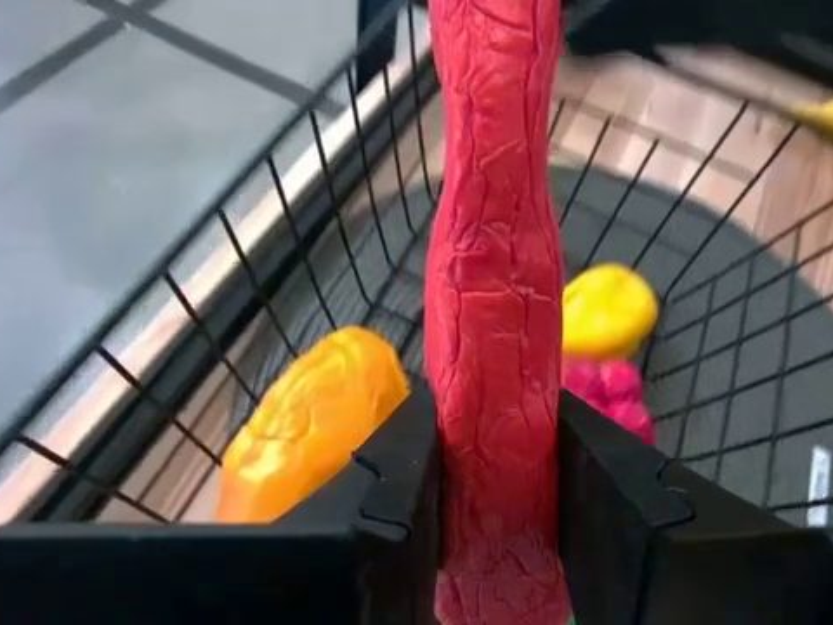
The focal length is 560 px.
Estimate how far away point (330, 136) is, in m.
0.359
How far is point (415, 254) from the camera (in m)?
0.332
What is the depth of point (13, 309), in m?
1.162
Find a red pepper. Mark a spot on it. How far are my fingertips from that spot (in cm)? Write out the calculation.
Where the fingertips would meet: pixel (503, 416), depth ≈ 11.0 cm
Red pepper: pixel (495, 263), depth ≈ 8.0 cm
Forward = object depth - fingertip depth = 8.0 - 11.0 = -3.0 cm
Right of the fingertips ≈ -0.4 cm
Down from the fingertips ≈ -2.7 cm
Straight-line distance = √(forward² + right² + down²) = √((-3.0)² + (-0.4)² + (-2.7)²) = 4.1 cm
